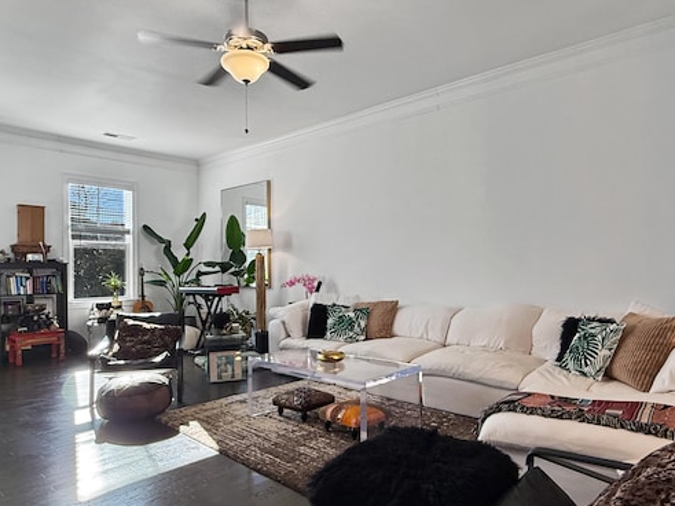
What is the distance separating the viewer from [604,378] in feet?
9.64

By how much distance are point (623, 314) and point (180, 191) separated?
21.1 ft

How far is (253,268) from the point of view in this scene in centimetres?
651

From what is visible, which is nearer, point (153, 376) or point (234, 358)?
point (153, 376)

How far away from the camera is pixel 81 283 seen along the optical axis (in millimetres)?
6632

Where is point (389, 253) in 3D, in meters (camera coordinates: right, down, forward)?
(0.57, 0.01, 5.10)

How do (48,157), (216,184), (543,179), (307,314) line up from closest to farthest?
(543,179) < (307,314) < (48,157) < (216,184)

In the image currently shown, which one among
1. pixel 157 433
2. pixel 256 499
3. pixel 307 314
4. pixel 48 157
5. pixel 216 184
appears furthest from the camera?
pixel 216 184

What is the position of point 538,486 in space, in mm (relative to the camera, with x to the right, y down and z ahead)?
(687, 797, 1571)

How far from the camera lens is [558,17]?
3.23 m

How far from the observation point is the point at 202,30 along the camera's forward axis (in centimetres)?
337

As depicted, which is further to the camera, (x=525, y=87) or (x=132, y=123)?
(x=132, y=123)

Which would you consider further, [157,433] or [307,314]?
[307,314]

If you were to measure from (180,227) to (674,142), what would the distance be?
661cm

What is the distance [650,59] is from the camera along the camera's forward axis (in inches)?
133

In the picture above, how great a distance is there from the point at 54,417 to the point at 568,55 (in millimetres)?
4946

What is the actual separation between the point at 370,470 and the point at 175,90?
162 inches

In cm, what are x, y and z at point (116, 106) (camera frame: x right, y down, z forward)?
(-236, -156, 512)

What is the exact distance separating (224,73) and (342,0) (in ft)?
3.31

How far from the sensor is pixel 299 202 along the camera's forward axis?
6.09 m

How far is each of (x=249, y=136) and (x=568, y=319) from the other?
15.0 ft

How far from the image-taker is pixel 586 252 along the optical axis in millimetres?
3704

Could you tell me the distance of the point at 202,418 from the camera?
11.6 feet
